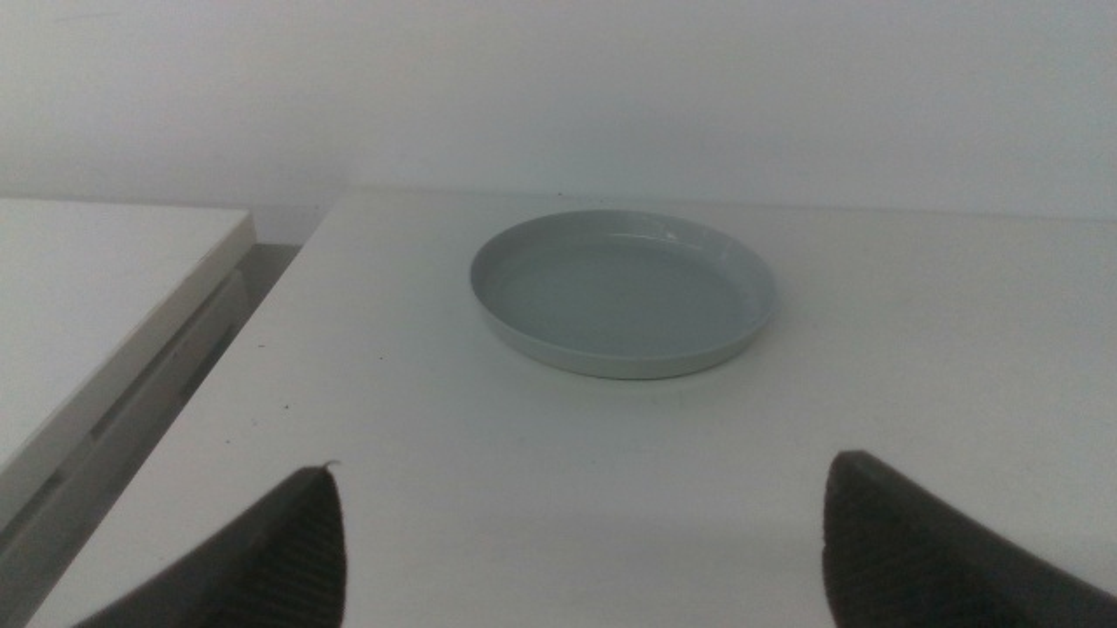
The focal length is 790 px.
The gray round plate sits 0.48 m from the camera.
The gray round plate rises 0.02 m from the table.
